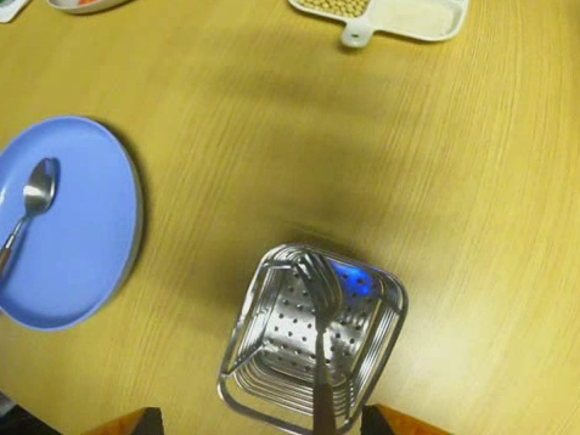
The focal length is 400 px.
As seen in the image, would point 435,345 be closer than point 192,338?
Yes

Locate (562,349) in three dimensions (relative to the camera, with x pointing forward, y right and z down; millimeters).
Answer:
(234, 209, 104)

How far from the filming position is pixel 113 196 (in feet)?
1.025

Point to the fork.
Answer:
(325, 421)

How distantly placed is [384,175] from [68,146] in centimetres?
27.9

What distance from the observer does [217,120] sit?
1.040 feet

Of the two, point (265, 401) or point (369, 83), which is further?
point (369, 83)

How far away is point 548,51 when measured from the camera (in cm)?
29.0

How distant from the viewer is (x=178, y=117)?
0.324 metres

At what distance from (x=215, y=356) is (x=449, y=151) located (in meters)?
0.252

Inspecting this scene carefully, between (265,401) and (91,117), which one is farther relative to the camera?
(91,117)

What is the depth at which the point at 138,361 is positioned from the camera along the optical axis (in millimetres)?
291

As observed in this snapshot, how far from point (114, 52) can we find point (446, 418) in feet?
1.586

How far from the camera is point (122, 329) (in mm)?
297

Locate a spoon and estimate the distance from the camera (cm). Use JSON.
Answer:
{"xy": [39, 191], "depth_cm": 32.2}

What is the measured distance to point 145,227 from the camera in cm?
30.9

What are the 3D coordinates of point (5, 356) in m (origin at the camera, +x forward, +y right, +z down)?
(0.317, -0.301, 0.159)

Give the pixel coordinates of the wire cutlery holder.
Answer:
(269, 360)

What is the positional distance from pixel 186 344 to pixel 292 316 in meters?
0.096

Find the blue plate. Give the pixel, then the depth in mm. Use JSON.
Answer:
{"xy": [85, 250], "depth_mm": 311}

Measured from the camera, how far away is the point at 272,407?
0.859 feet
